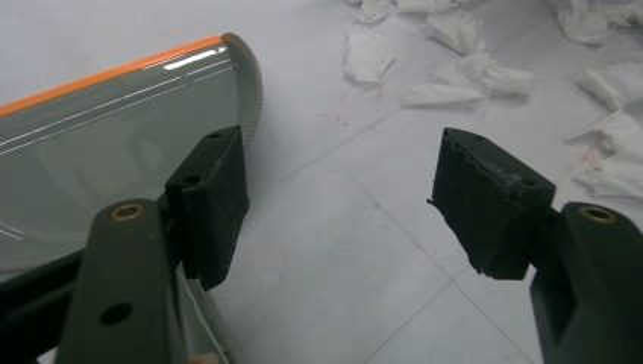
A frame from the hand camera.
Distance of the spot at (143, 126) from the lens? Maybe 19.4 centimeters.
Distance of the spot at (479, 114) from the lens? Maybe 20.4 centimeters.
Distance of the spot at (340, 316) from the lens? Maybe 13.9 centimeters.
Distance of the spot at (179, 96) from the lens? Maybe 20.7 centimeters.
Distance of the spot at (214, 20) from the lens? Maybe 25.3 centimeters.
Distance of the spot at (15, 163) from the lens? Maybe 17.8 centimeters.
